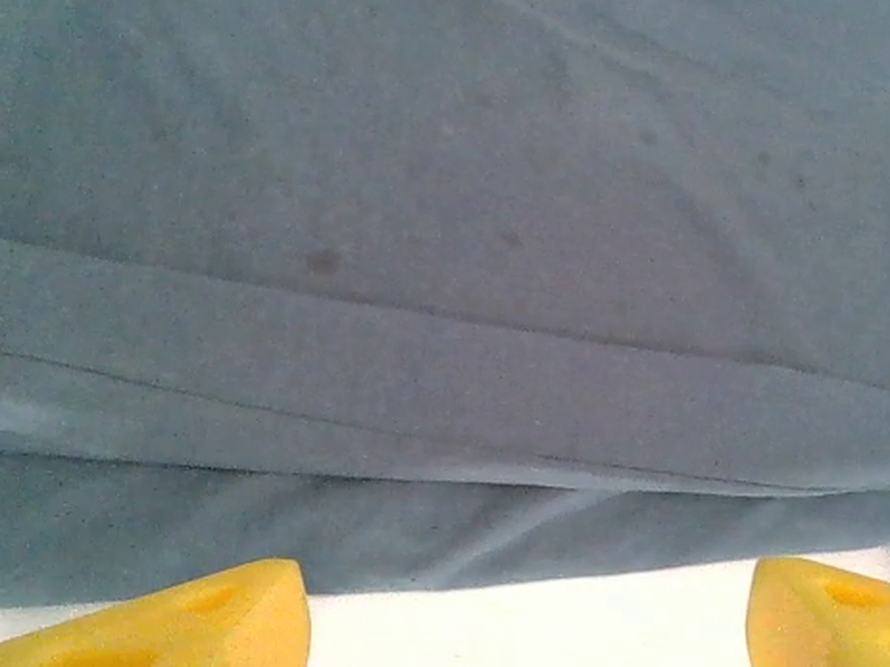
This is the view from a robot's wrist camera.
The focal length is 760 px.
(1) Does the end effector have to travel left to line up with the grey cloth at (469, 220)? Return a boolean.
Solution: true
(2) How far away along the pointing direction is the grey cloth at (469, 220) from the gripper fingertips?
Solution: The grey cloth at (469, 220) is 20.4 centimetres ahead.
